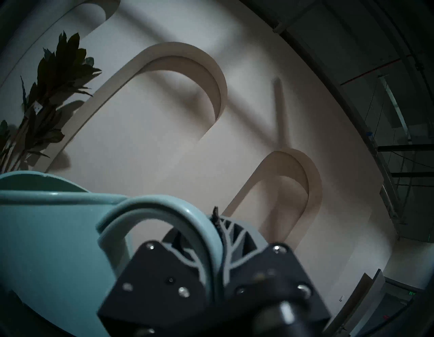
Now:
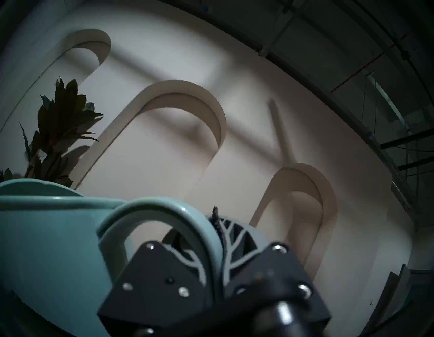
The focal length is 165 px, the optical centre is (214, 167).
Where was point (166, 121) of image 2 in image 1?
[165, 85]
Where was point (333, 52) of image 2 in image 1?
[350, 46]
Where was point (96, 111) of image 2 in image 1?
[94, 66]
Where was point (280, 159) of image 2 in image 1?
[275, 141]
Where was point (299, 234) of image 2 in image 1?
[280, 217]
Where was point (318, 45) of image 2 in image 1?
[336, 35]
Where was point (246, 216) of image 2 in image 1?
[231, 192]
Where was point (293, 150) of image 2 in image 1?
[289, 135]
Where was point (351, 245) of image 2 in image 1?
[329, 237]
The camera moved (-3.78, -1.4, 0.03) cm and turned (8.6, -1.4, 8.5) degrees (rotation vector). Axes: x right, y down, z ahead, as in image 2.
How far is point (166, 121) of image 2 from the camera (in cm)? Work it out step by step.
Match in image 1: (165, 85)
Lens distortion: small
Without the rotation = (165, 85) rotated by (-8.6, 1.4, -8.5) degrees = (163, 121)
Shift in x = 163 - 166 = -3 px, too small to triangulate
Depth ≈ 146.1 cm
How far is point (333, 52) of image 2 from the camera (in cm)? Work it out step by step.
Match in image 1: (350, 46)
Lens distortion: too large to triangulate
Depth ≈ 249.4 cm
